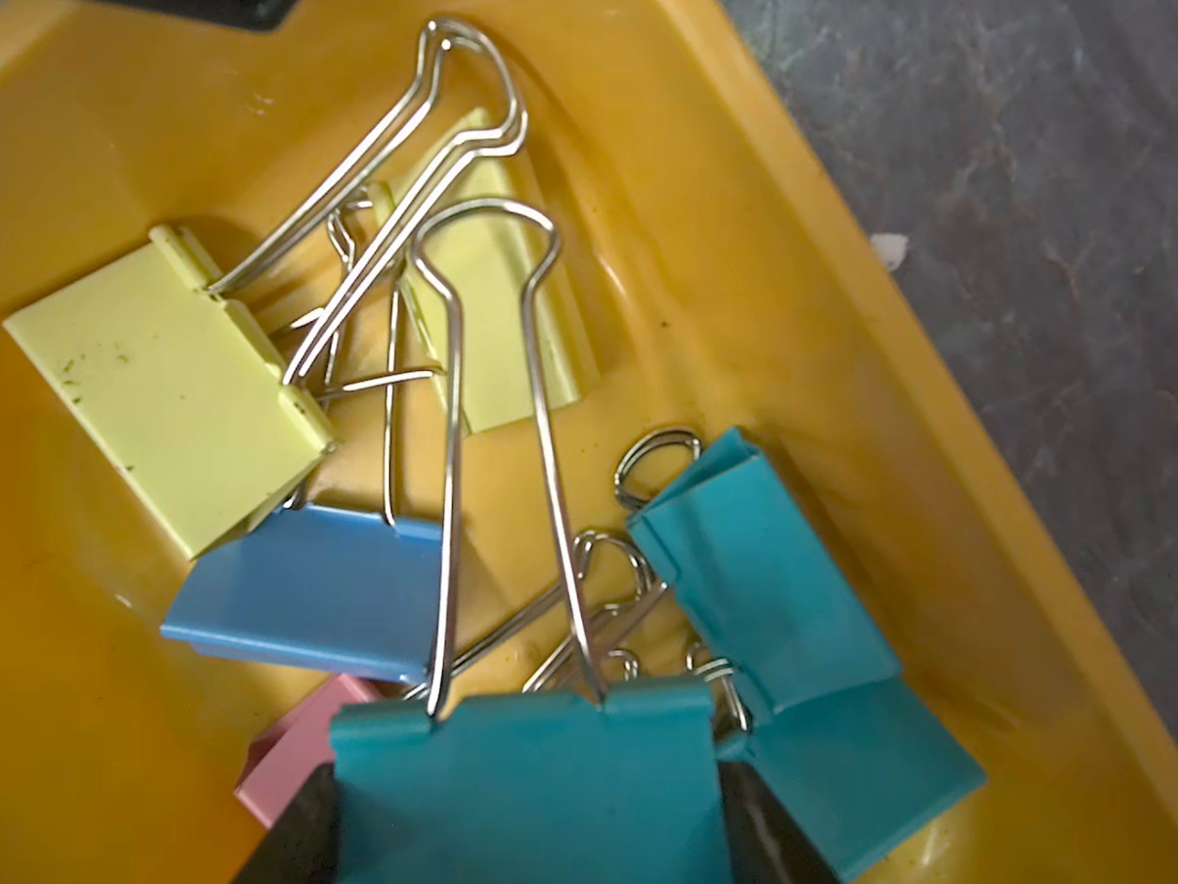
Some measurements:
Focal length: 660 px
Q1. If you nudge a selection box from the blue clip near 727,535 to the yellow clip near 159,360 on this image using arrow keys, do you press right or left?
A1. left

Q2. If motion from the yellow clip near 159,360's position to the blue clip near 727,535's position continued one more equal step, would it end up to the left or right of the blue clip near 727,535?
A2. right

